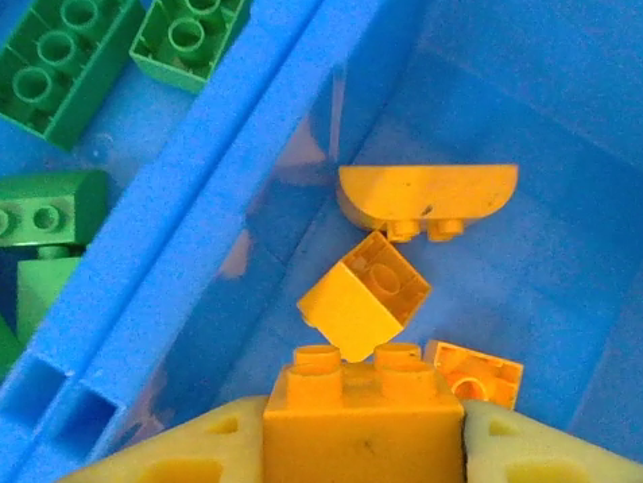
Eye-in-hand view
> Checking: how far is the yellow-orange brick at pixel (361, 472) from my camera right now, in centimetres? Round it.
8 cm
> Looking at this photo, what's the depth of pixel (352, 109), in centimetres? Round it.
15 cm
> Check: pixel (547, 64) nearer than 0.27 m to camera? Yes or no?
yes
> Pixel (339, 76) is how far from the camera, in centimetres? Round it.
11 cm
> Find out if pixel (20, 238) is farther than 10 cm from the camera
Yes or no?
yes
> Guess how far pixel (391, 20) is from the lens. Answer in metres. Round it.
0.13 m
